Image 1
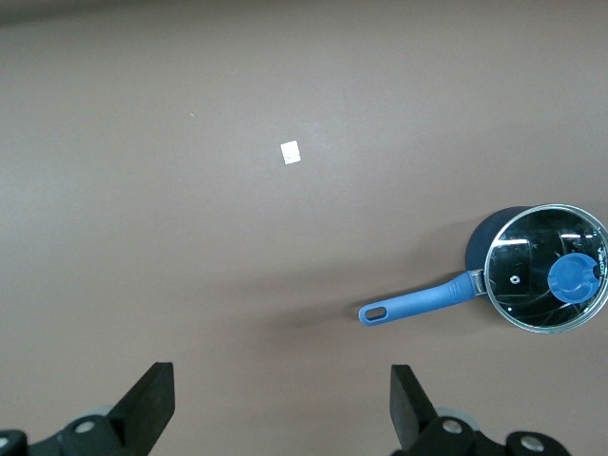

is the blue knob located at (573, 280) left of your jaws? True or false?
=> false
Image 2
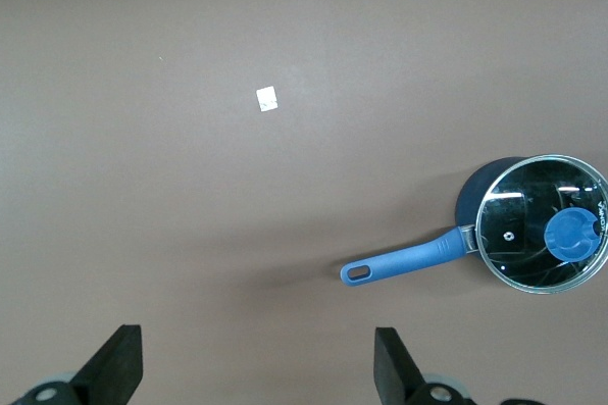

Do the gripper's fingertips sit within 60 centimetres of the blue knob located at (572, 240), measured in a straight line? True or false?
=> true
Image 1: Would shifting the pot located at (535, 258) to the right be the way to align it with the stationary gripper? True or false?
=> false
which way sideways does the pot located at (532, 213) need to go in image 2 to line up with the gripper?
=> left
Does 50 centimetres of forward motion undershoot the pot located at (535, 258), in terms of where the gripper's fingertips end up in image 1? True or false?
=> false
